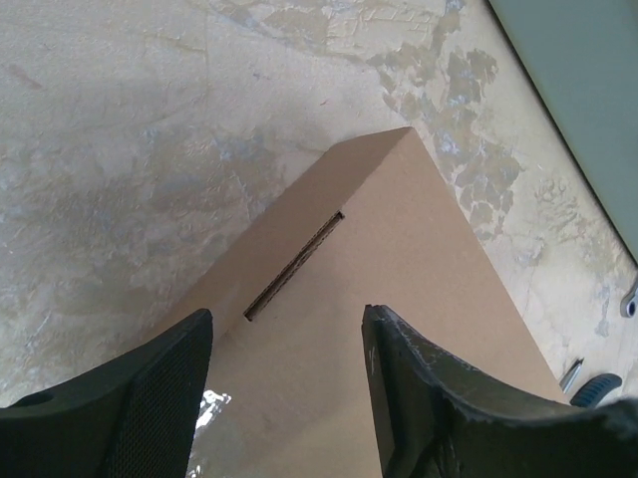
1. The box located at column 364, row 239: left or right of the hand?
right
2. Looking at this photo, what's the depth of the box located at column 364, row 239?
approximately 19 cm
